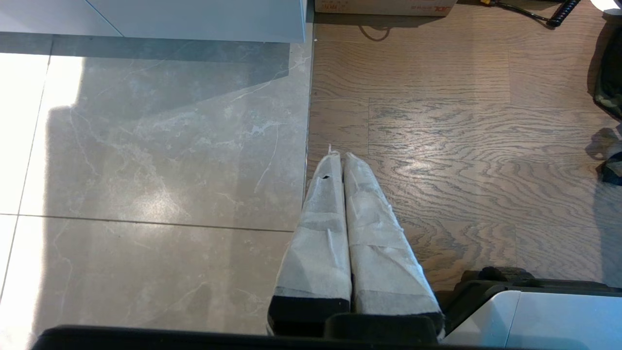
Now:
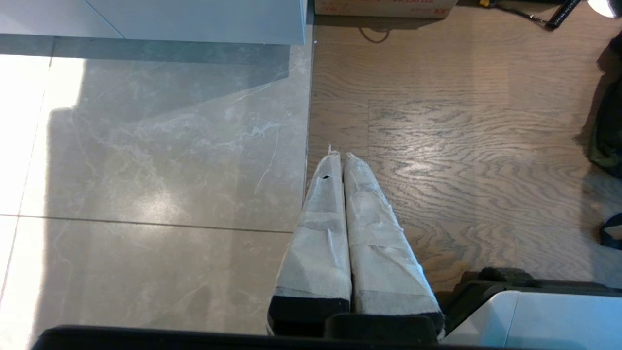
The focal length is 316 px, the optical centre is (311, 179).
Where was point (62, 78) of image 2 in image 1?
[61, 76]
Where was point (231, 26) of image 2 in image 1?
[231, 24]
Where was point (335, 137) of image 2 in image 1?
[335, 136]
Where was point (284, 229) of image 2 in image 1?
[284, 228]
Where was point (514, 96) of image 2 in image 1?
[515, 95]
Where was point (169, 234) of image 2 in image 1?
[169, 233]
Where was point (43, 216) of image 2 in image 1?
[42, 215]
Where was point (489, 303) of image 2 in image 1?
[490, 303]
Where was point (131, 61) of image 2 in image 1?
[130, 60]
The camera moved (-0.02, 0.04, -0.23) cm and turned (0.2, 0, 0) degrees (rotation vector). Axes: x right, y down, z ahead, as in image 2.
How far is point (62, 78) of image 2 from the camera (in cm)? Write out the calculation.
Match in image 1: (61, 76)
Lens distortion: small
Corrected for the turn = (61, 76) rotated by (-0.2, 0, 0) degrees = (61, 77)
Disparity in x = 61 - 62 = -1 px, too small to triangulate
Depth ~ 72.6 cm
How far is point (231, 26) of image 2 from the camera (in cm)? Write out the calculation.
Match in image 1: (231, 24)
Lens distortion: small
Corrected for the turn = (231, 24) rotated by (-0.2, 0, 0) degrees = (231, 25)
Disparity in y = 25 - 26 = -1 px, too small to triangulate
Depth ~ 55.4 cm
